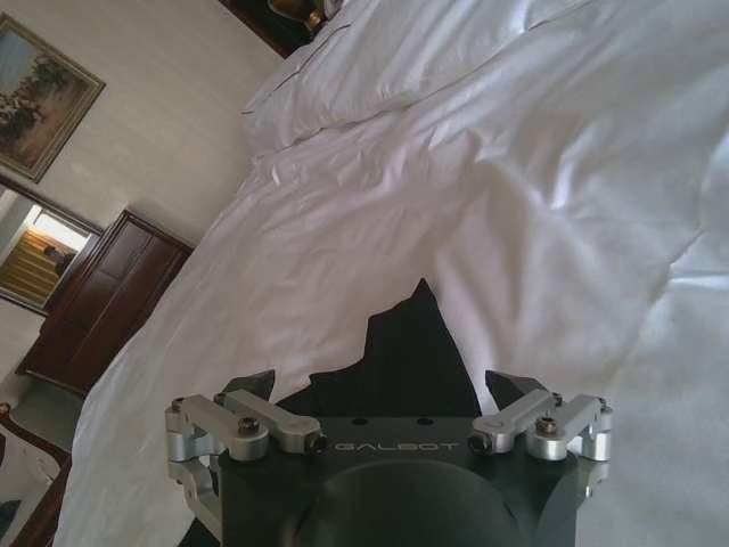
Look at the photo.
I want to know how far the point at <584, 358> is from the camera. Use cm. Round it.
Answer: 25 cm.
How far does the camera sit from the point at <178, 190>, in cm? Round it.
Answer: 320 cm.
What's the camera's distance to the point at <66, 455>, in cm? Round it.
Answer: 253 cm.
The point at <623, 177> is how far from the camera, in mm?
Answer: 290 mm.
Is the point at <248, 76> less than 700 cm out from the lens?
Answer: Yep.
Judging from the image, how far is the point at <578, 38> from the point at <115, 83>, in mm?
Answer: 3259 mm.
